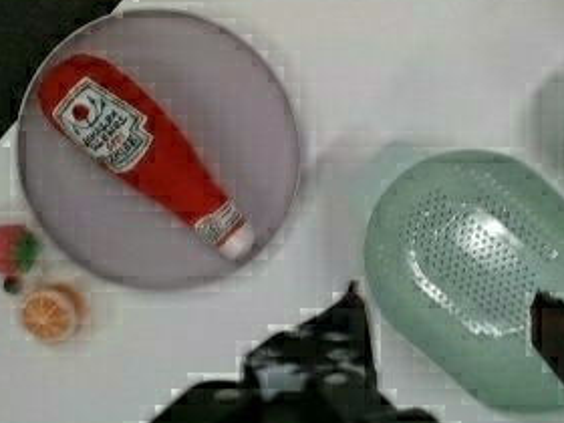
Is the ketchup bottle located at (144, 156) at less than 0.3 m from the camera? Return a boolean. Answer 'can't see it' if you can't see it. false
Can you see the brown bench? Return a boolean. false
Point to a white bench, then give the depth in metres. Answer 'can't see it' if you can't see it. (419, 69), 0.571 m
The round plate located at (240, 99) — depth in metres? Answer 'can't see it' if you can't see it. 0.567 m
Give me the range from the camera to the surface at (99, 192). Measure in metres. 0.580 m
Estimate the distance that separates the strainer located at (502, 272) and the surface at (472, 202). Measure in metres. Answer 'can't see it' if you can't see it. 0.066 m
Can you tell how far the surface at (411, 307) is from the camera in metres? 0.527 m
